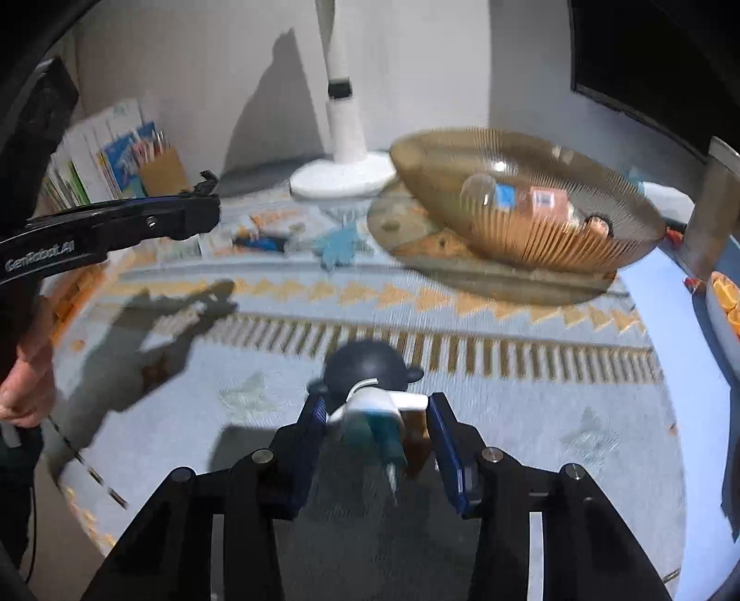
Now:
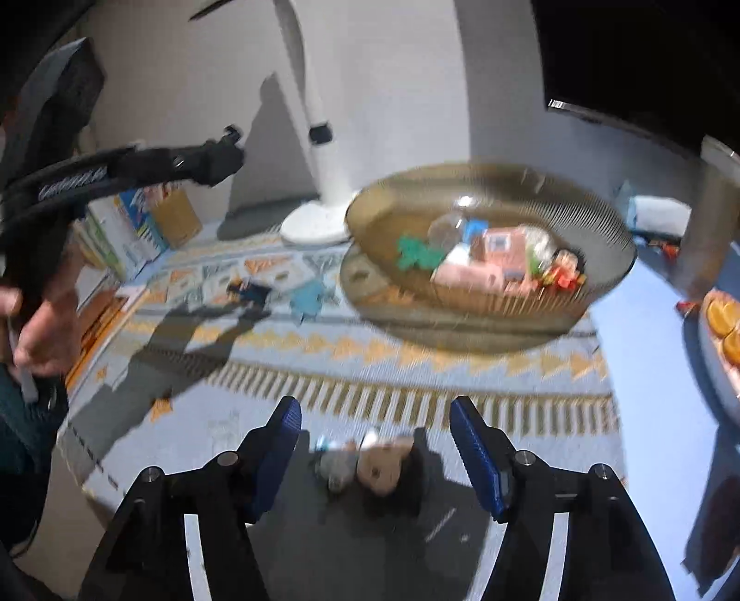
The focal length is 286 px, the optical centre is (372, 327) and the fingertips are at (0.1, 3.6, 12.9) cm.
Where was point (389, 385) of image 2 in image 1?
[453, 334]
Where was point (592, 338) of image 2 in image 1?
[627, 299]
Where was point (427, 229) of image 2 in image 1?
[462, 184]
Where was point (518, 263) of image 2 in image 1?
[562, 221]
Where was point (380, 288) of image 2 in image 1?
[417, 238]
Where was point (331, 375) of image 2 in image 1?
[382, 324]
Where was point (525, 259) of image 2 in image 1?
[567, 219]
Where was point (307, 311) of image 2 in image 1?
[339, 258]
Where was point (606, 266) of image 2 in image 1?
[635, 234]
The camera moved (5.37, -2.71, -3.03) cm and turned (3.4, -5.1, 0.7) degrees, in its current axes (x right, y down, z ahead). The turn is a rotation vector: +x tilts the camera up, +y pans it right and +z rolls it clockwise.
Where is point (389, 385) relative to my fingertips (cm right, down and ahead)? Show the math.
Same point in image 1: (453, 334)
Lens distortion: small
Without the rotation = (453, 334) rotated by (-3.4, 5.1, -0.7) degrees = (482, 350)
Disparity in x = 482 − 389 = 93 px
Pixels from centre = 482 − 372 = 110 px
Depth = (focal length × move right − pixels from centre × move ahead) ÷ disparity = (286 × 5.37 − 110 × (-3.03)) ÷ 93 = (1535.82 − (-333.3)) ÷ 93 = 1869.12 ÷ 93 = 20.1 cm
Right of the camera = (x − centre x) × depth ÷ focal length = (389 − 372) × 20.1 ÷ 286 = 1.2 cm
Down from the camera = (y − centre y) × depth ÷ focal length = (385 − 327) × 20.1 ÷ 286 = 4.1 cm
Offset = (right, down, depth) − fingertips = (1.2, 4.1, 20.1) − (0.1, 3.6, 12.9) = (1.1, 0.5, 7.2) cm
Would the fingertips close on that exact spot? no
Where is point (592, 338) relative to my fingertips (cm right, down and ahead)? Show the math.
Same point in image 1: (627, 299)
Lens distortion: too large to triangulate
Depth by eye ≈ 18.5 cm
Right of the camera ≈ 18.2 cm
Down from the camera ≈ 0.9 cm
Offset = (right, down, depth) − fingertips = (18.2, 0.9, 18.5) − (0.1, 3.6, 12.9) = (18.1, -2.7, 5.6) cm
Would the fingertips close on that exact spot? no
